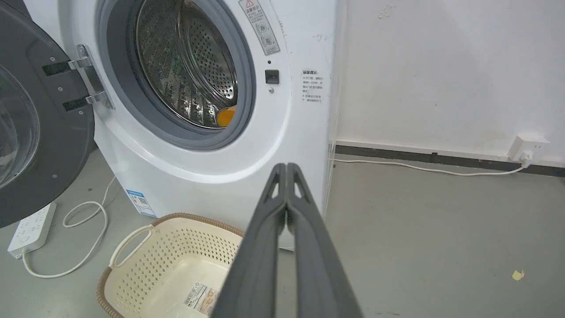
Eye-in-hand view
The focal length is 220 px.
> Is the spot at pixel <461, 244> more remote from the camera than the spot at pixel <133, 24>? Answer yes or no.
Yes.
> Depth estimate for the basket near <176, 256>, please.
The camera is 0.589 meters from the basket near <176, 256>.
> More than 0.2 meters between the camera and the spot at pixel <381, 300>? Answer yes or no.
Yes.
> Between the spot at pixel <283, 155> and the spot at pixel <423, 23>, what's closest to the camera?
The spot at pixel <283, 155> is the nearer one.
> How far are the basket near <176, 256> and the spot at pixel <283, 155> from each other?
I get 0.444 meters.
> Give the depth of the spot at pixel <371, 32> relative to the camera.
About 0.689 meters.
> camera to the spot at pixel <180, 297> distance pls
That's 0.520 meters.
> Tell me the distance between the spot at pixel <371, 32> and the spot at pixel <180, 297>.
The distance is about 0.936 meters.
